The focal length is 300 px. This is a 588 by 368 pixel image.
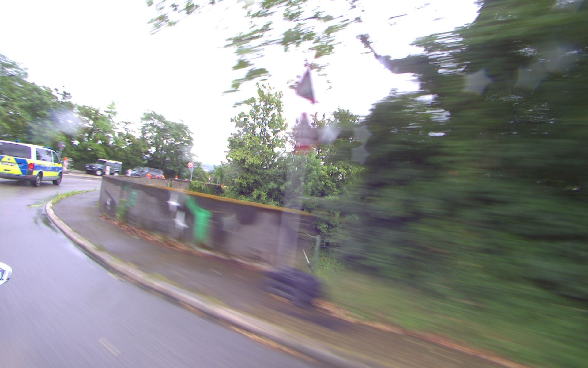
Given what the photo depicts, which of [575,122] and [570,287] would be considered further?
[570,287]

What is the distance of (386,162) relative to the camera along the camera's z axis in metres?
5.06

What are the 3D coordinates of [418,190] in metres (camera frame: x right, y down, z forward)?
(1.92, -0.02, 4.71)

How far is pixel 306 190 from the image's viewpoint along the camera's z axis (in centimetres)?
2860

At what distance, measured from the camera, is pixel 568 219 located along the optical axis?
12.9 ft

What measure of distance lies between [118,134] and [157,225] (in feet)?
139

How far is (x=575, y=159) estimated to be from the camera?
3.76 meters

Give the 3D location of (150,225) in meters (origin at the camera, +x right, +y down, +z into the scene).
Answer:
(-3.27, 0.73, 6.84)

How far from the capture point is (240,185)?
3247 centimetres

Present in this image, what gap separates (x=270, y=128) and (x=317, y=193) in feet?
35.6

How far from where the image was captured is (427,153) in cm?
520

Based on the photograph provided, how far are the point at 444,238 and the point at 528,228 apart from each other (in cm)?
104

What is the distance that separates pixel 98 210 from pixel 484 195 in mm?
10550

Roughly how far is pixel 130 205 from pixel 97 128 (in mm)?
39733

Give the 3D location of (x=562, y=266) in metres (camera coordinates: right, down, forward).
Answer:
(3.26, 0.87, 3.69)

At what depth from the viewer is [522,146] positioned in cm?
395

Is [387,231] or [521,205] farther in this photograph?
[387,231]

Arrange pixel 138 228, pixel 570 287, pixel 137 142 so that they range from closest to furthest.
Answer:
pixel 570 287 → pixel 138 228 → pixel 137 142

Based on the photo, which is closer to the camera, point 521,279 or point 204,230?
point 521,279

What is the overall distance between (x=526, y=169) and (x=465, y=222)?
3.39 ft

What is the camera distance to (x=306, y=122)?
13.7 ft

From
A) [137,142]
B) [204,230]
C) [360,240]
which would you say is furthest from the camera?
[137,142]

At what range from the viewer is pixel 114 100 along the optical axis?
39.3 m
